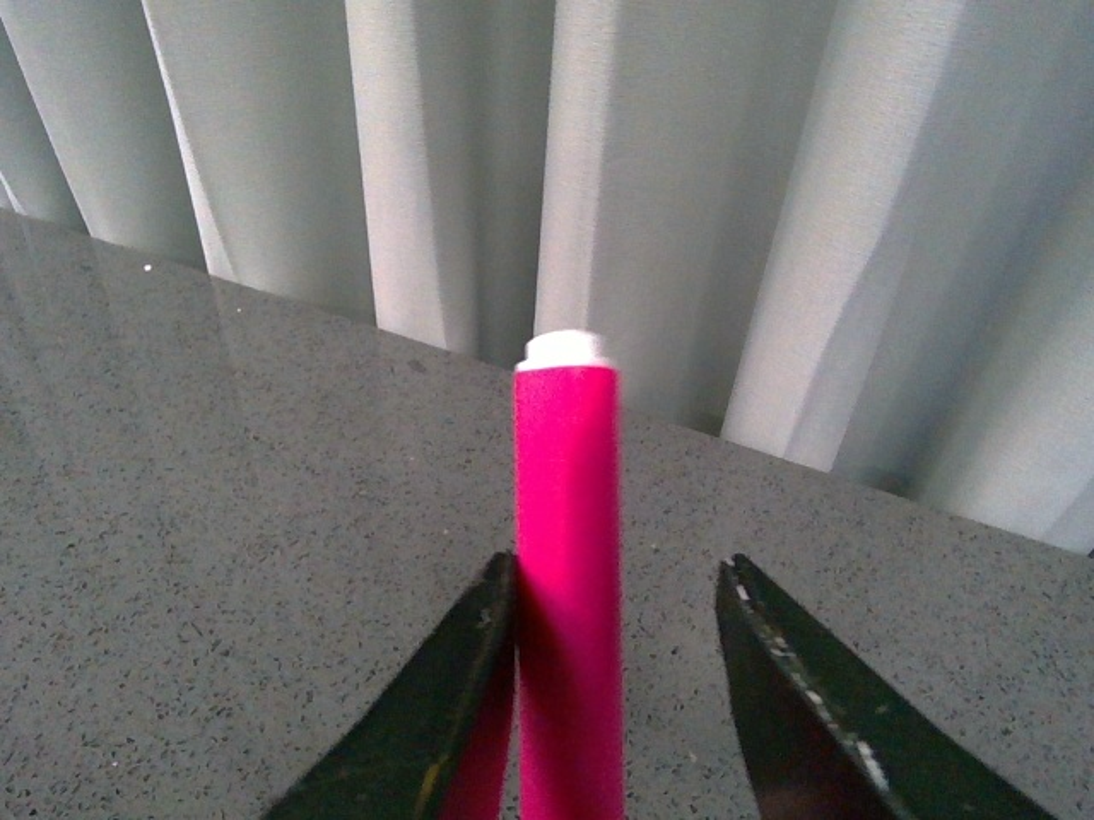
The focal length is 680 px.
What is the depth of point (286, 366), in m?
0.417
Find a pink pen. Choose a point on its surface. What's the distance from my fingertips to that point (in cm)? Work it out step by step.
Where the fingertips would meet: pixel (601, 571), depth: about 10.0 cm
Pink pen: pixel (564, 385), depth: about 8.9 cm
Forward = object depth - fingertip depth = 8.9 - 10.0 = -1.1 cm
Right of the fingertips: about -0.6 cm
Down from the fingertips: about -2.7 cm
Distance = sqrt(forward^2 + right^2 + down^2) = sqrt((-1.1)^2 + (-0.6)^2 + (-2.7)^2) = 3.0 cm
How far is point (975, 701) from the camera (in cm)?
26.1
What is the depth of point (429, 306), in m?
0.429
